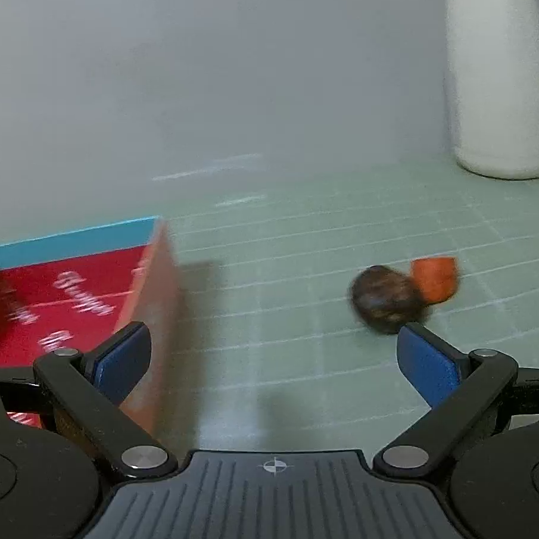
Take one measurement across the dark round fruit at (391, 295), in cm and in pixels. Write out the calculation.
True size ≈ 3.7 cm
Edges: (356, 313), (415, 284)
Size in pixels = √((415 - 356)² + (313 - 284)²) = 66 px
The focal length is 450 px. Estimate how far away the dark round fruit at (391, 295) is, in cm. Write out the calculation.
Distance from the camera = focal length · true size / size in pixels = 450 · 3.7 / 66 = 25.2 cm
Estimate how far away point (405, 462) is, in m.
0.059
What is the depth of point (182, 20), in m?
0.464
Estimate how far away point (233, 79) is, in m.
0.490
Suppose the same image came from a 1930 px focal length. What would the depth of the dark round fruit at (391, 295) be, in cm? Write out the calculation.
Distance from the camera = focal length · true size / size in pixels = 1930 · 3.7 / 66 = 108.2 cm
